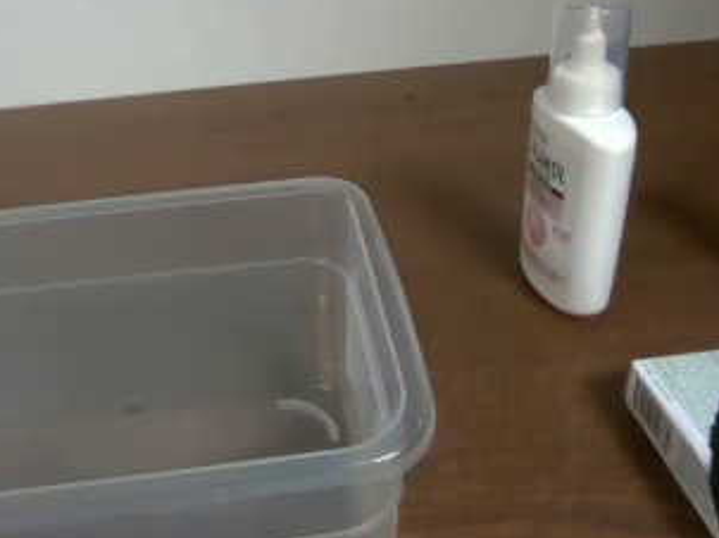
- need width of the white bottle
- approx. 4.2 cm
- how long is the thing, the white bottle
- approx. 13.8 cm
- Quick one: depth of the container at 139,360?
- approx. 31.1 cm
